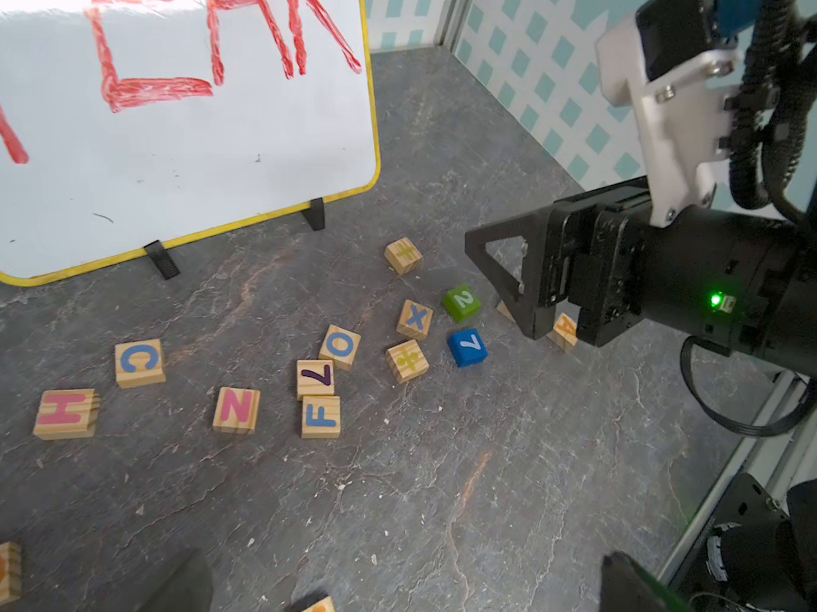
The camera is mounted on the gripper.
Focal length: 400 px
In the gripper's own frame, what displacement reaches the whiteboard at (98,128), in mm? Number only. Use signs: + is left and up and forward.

220, 90, 266

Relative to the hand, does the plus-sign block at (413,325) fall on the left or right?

right

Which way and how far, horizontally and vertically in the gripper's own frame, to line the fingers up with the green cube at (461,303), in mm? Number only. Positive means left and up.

-64, -62

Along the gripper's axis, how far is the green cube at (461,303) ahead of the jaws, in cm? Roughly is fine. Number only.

33

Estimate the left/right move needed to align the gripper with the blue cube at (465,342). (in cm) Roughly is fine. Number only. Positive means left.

-6

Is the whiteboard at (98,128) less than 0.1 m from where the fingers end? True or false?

false

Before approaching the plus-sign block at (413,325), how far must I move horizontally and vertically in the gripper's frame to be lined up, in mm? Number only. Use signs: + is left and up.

-14, -70

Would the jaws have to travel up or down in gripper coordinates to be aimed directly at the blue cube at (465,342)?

down

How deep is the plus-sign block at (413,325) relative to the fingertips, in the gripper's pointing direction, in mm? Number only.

296

